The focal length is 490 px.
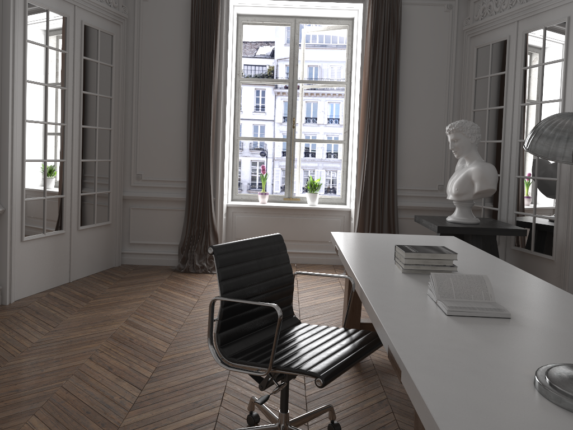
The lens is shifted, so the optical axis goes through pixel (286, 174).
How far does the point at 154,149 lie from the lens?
5.56 meters

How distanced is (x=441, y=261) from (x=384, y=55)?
3.46 meters

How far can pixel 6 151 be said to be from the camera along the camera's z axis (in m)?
3.97

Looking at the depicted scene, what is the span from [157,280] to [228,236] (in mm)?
1199

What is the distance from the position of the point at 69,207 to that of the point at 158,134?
1.30 metres

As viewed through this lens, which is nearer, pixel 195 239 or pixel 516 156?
pixel 516 156

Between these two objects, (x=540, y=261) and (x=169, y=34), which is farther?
(x=169, y=34)

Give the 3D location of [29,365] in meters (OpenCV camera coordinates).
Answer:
(-1.52, 1.13, 2.93)

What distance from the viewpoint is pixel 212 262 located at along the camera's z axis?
537cm

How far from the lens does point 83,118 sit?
4850mm

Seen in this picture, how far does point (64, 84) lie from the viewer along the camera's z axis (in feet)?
15.0

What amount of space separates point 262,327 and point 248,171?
22.9 ft

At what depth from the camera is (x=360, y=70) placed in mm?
5513

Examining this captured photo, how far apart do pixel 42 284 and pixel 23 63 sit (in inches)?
75.8

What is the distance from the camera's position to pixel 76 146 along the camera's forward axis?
15.6ft

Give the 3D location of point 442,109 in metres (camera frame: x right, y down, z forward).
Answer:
(1.74, -0.73, 5.53)

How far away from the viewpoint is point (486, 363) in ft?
4.45

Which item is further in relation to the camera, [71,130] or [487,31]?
[487,31]

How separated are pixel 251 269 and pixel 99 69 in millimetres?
3694

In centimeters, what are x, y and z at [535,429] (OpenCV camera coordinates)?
(52, 53, 103)

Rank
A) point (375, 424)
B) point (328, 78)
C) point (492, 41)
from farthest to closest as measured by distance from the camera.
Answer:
point (328, 78), point (492, 41), point (375, 424)

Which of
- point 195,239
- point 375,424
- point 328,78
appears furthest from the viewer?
point 328,78

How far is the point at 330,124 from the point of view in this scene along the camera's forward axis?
9050mm
